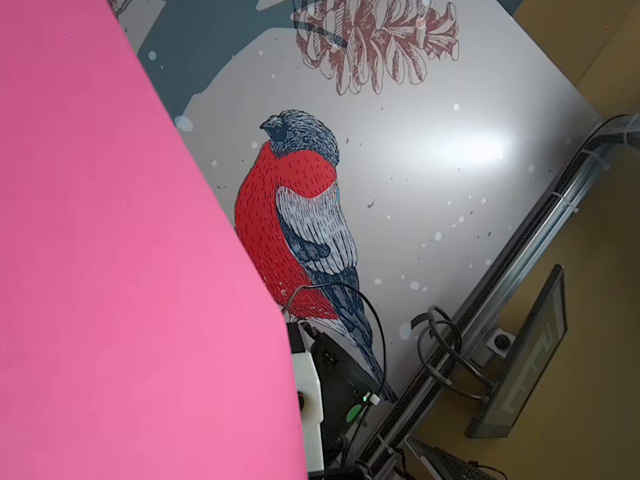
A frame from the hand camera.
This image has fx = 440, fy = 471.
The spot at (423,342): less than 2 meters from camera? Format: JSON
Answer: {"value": true}
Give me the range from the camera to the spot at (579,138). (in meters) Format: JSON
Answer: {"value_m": 0.723}
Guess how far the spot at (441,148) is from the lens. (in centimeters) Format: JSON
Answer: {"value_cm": 68.8}
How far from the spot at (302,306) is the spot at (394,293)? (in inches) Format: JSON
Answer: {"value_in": 5.8}
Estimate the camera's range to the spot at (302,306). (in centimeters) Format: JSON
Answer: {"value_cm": 67.9}
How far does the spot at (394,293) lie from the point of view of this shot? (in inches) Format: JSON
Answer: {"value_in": 27.7}
